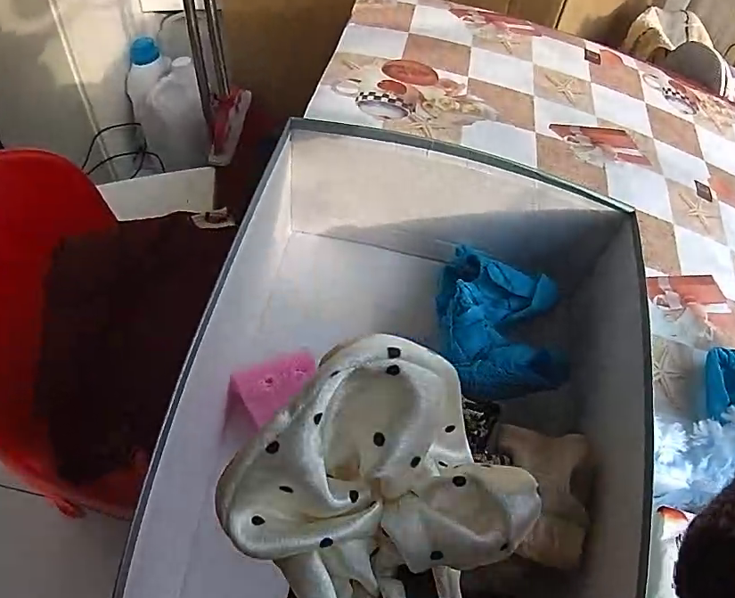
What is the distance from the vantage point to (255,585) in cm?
24.8

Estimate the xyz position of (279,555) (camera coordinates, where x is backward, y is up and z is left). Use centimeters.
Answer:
(-8.8, -4.5, 1.6)

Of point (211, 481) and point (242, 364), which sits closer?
point (211, 481)

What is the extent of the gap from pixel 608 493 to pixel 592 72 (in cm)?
48.6

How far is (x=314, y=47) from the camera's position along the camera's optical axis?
0.95 meters

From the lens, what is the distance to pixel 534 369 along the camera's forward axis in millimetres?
288

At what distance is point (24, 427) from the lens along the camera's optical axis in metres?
0.51

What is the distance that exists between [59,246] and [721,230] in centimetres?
68.9

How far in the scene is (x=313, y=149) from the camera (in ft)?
1.02

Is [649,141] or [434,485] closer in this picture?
[434,485]

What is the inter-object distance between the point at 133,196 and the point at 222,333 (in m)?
0.71

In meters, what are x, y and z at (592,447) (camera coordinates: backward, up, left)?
(-0.259, -0.072, -0.118)

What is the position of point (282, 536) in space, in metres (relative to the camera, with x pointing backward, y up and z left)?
(-0.088, -0.041, 0.015)

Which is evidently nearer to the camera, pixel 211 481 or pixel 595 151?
pixel 211 481

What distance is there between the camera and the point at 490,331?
0.957 ft

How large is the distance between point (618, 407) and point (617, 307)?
6.3 cm

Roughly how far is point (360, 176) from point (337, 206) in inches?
1.26

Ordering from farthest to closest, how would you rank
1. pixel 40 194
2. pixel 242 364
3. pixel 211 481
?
pixel 40 194 → pixel 242 364 → pixel 211 481

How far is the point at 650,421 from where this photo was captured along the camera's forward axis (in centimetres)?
22.0

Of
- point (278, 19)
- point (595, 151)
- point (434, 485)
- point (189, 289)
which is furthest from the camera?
point (278, 19)

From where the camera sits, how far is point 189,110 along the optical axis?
975mm

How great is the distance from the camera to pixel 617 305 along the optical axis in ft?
0.94

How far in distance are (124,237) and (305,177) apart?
38.8 cm
